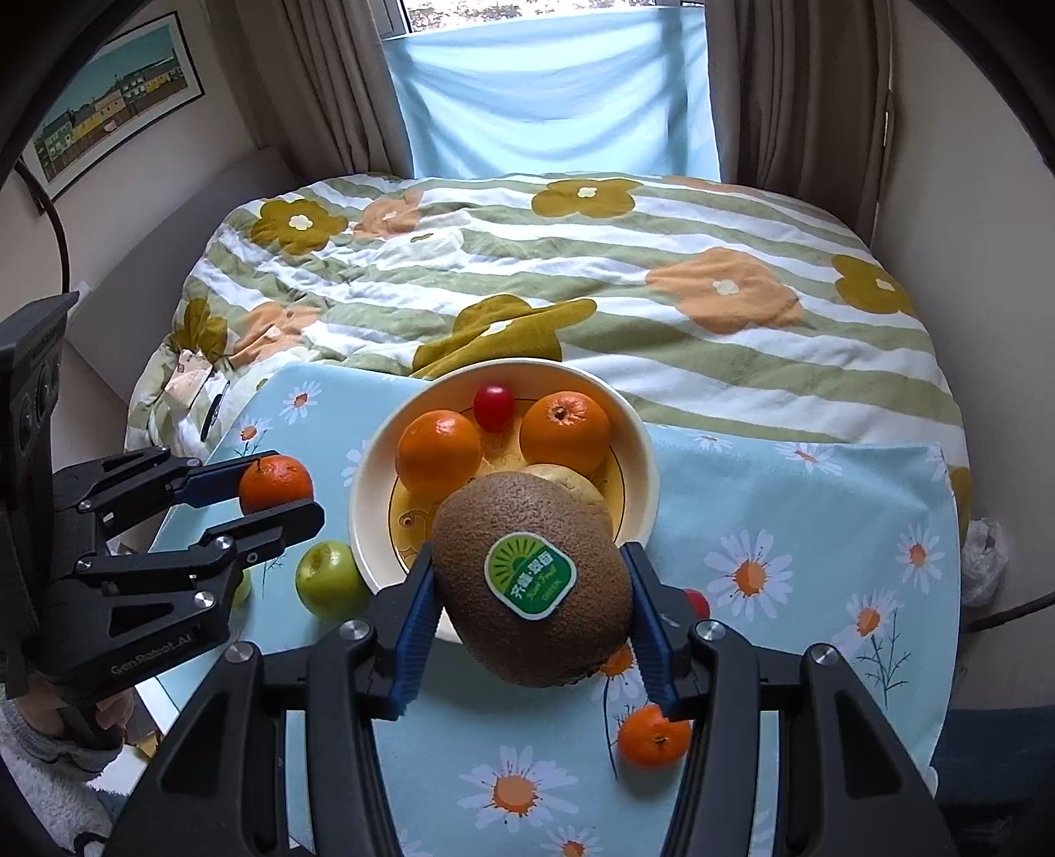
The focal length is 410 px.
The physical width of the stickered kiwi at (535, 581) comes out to 4.6 cm.
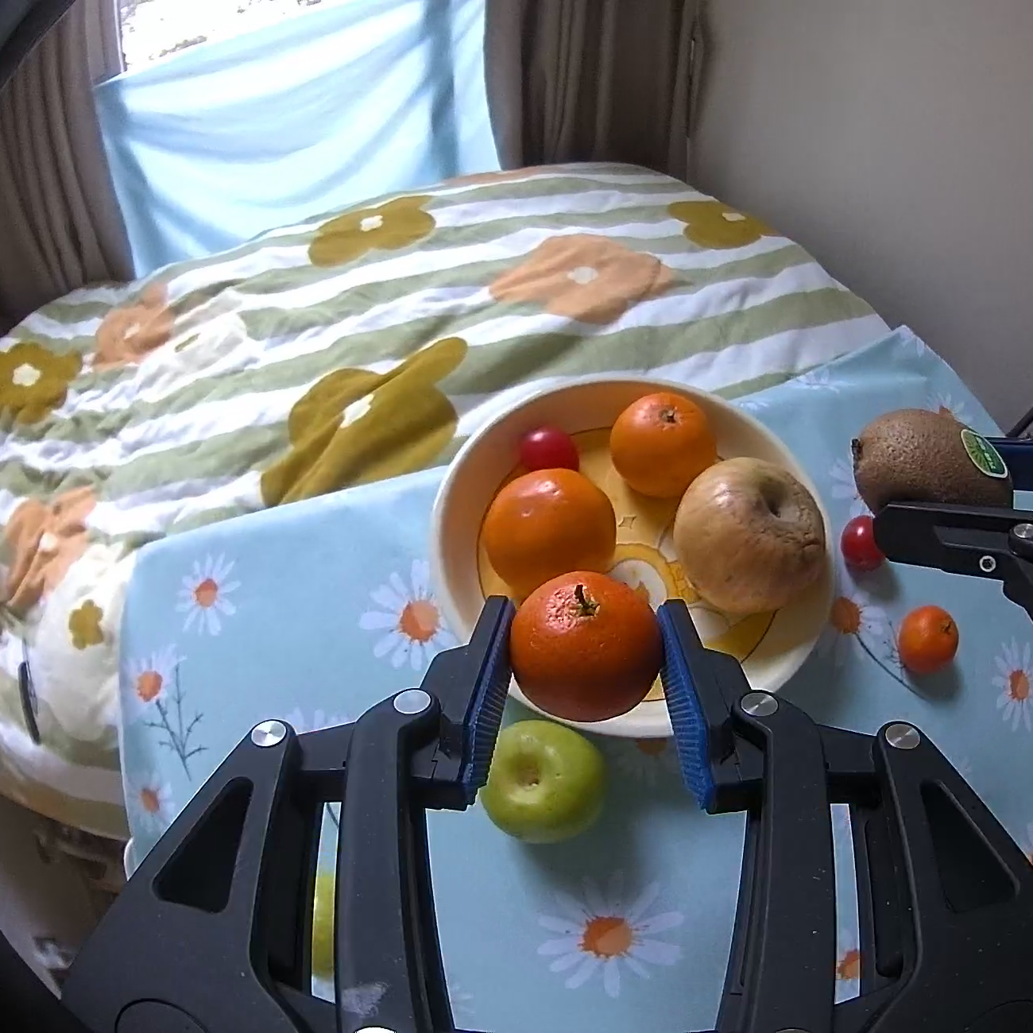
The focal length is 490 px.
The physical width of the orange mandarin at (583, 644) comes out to 3.4 cm.
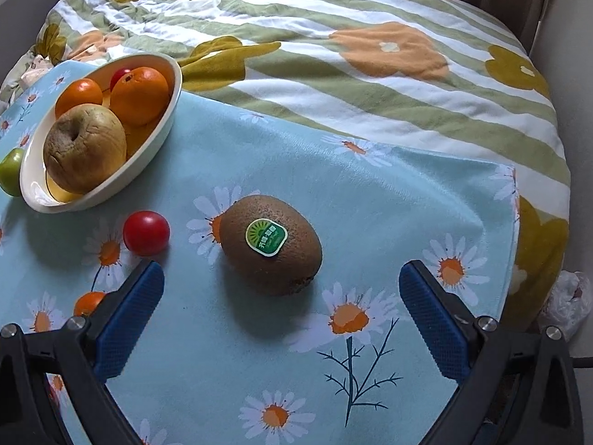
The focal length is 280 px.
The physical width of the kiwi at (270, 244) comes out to 6.2 cm.
